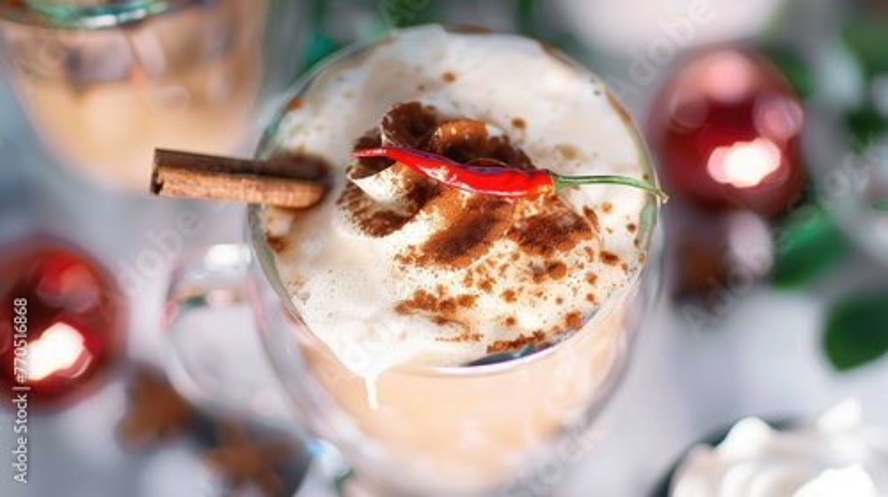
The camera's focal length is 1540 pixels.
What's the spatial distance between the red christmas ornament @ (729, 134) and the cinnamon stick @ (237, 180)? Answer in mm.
Approximately 134 millimetres.

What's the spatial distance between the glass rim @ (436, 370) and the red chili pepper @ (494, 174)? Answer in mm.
Approximately 38 millimetres.

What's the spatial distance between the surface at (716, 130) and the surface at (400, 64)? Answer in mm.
Approximately 96 millimetres.

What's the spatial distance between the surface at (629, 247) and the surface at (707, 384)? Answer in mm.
Approximately 87 millimetres.

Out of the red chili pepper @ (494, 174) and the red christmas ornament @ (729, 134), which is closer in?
It's the red chili pepper.

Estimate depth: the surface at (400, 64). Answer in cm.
I'd say 32.2 centimetres.

